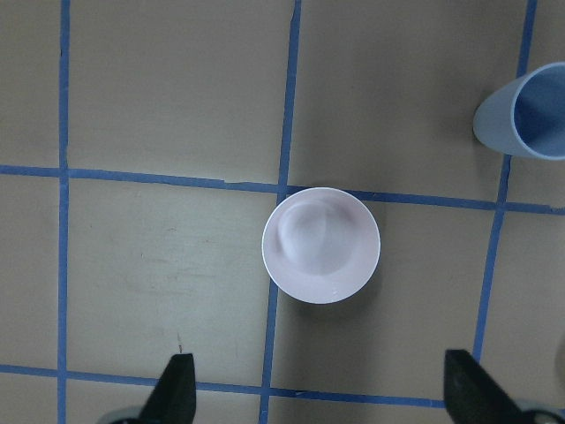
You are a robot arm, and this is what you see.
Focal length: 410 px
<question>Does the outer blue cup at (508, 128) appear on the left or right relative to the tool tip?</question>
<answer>The lateral correction needed for the outer blue cup at (508, 128) is to the right.</answer>
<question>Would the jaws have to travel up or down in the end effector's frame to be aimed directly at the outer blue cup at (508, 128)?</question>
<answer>To aim directly at the outer blue cup at (508, 128), the end effector must shift, in its own frame, up.</answer>
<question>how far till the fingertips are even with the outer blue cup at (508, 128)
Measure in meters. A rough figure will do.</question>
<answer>For the fingertips to be even with the outer blue cup at (508, 128), the arm must advance 0.19 m.</answer>
